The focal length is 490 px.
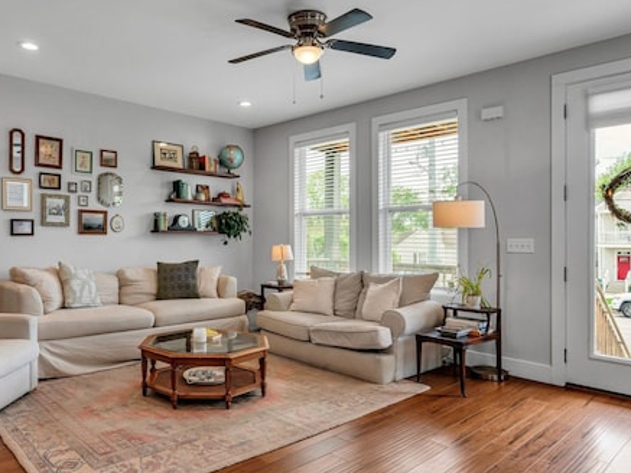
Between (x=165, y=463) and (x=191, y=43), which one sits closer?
(x=165, y=463)

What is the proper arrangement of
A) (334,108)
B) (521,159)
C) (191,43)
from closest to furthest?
1. (191,43)
2. (521,159)
3. (334,108)

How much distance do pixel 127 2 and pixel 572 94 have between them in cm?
344

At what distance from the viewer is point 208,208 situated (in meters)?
6.13

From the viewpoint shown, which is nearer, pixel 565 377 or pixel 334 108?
pixel 565 377

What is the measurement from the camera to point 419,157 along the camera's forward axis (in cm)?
510

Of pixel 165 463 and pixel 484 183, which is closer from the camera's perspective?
pixel 165 463

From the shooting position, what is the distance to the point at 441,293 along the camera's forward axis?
193 inches

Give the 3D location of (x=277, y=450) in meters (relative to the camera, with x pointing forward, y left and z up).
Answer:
(2.67, 0.21, -1.18)

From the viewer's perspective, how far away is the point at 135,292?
500 centimetres

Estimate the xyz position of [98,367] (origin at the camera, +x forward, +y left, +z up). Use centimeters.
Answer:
(408, 191, -115)

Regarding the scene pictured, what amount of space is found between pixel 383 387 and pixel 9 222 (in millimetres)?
3717

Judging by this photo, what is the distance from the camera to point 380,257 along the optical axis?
5356mm

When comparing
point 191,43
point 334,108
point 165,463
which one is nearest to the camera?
point 165,463

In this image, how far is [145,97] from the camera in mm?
5108

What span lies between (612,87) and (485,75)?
1016 mm

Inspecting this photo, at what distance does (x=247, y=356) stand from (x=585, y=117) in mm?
3200

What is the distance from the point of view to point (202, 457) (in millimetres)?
2505

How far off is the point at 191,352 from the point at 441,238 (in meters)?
2.80

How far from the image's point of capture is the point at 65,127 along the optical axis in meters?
4.76

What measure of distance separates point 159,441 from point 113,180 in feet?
10.9

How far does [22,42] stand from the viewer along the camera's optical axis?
356 centimetres

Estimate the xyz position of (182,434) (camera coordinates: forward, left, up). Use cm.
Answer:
(278, 78, -117)
